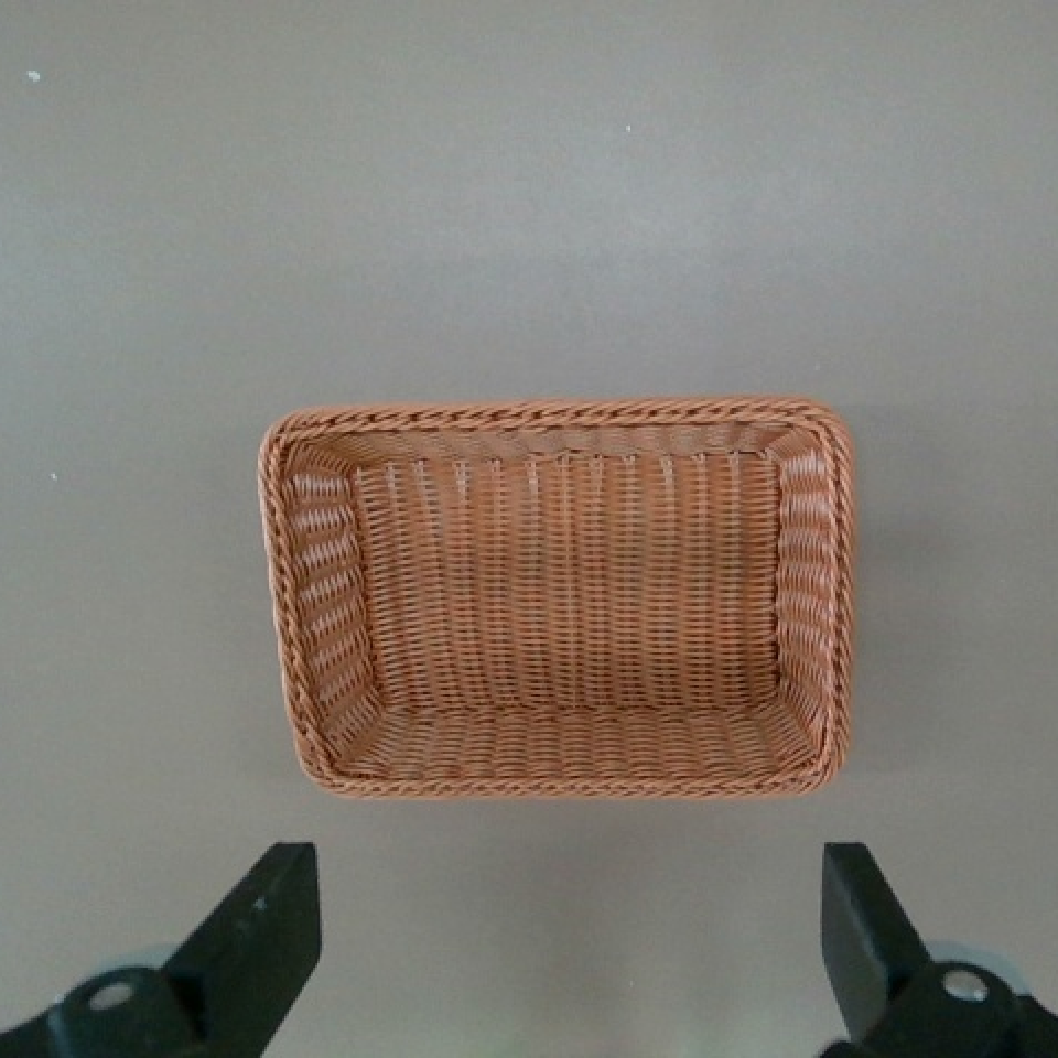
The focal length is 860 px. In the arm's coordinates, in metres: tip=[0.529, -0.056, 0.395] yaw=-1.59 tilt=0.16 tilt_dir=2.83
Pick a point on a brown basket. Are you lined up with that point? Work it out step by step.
Brown basket: pixel (547, 596)
Spot straight below the gripper: (637, 491)
Offset right in the image ≈ -0.060 m
Offset up in the image ≈ -0.068 m
Image right, in the arm's axes = (cos(yaw), sin(yaw)) = (cos(-1.59), sin(-1.59)) = (-0.019, -1.000)
Image up, in the arm's axes = (-sin(yaw), cos(yaw)) = (1.000, -0.019)
Move = offset right × image right + offset up × image up = -0.060 × (-0.019, -1.000) + (-0.068) × (1.000, -0.019) = (-0.067, 0.061) m
Target = tip + move = (0.529, -0.056) + (-0.067, 0.061) = (0.462, 0.005) m
Length of the move = √((-0.067)² + 0.061²) = 0.091 m
Lined up (within 0.02 m)? 0.091 ≥ 0.02, so no
